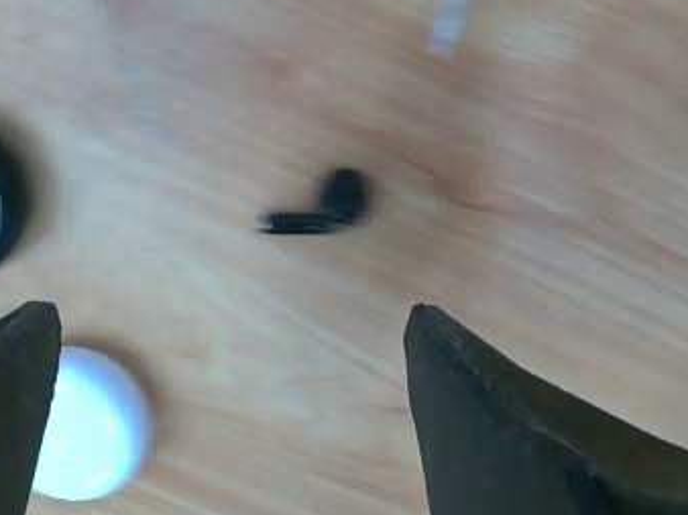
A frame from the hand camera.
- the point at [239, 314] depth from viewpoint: 9.4 in
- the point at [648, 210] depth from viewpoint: 8.7 in
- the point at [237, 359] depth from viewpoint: 9.6 in
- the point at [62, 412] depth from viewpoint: 9.1 in
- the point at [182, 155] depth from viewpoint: 8.8 in
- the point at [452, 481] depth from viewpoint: 4.8 in
